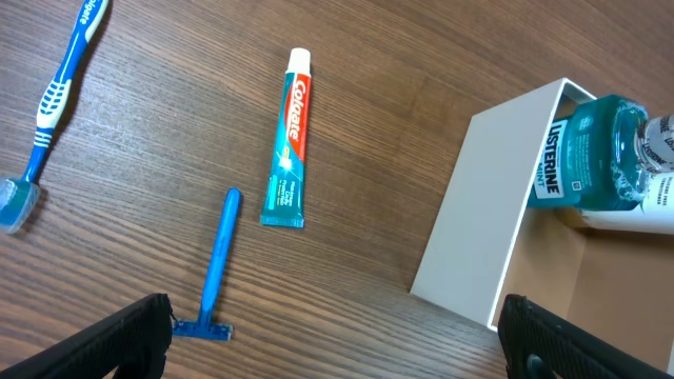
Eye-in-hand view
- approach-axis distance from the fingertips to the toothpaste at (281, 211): 16.4 cm
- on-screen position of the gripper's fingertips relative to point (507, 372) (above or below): above
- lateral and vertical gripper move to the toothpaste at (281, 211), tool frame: left 4.3 cm, down 6.1 cm
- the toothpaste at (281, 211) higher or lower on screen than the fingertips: higher
